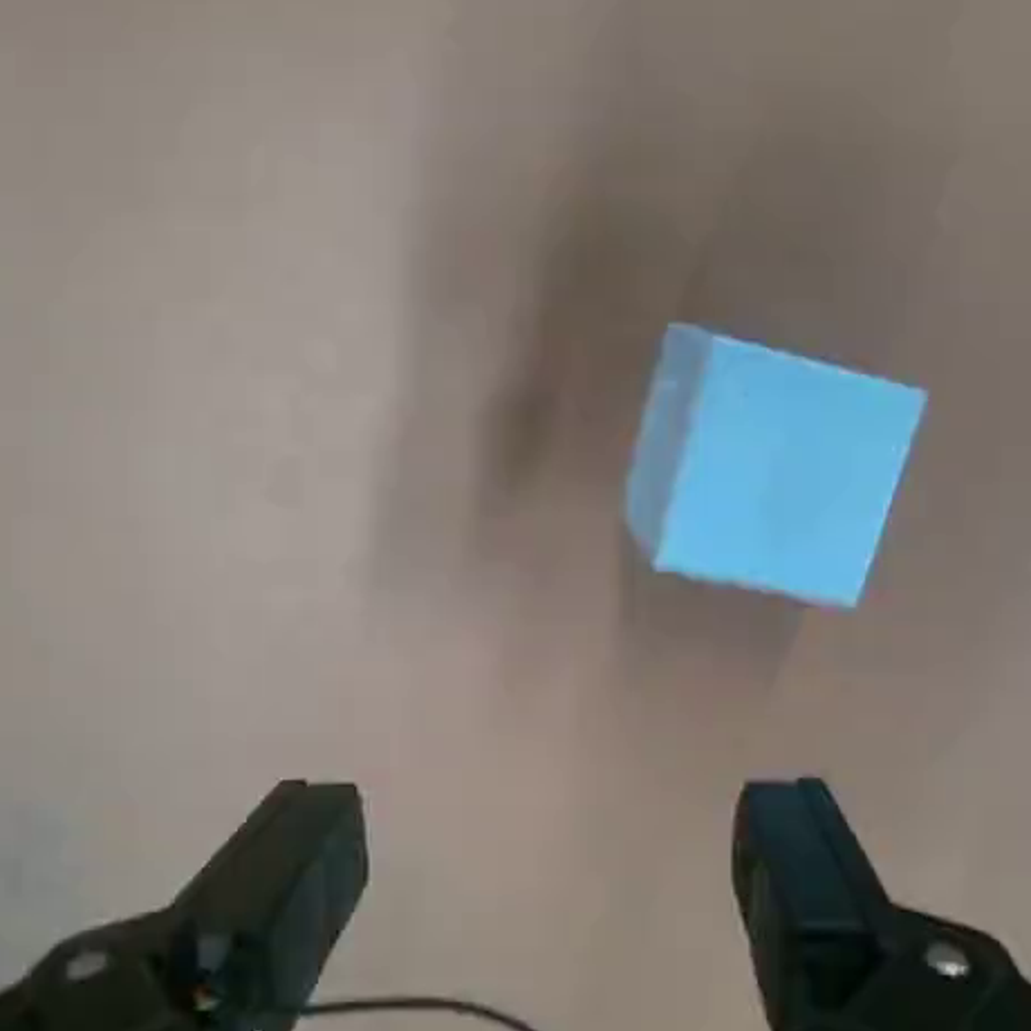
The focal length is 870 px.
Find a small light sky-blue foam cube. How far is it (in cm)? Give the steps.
Pixel: (774, 462)
Edges: (735, 585), (799, 354)
Span in pixels = sqrt((799 - 735)^2 + (585 - 354)^2) = 240 px
Actual span ≈ 6.1 cm
Distance from the camera = focal length * actual span / span in pixels = 870 * 6.1 / 240 = 22.1 cm
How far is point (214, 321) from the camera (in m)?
0.245
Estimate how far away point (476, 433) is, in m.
0.265
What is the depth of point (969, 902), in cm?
34.6
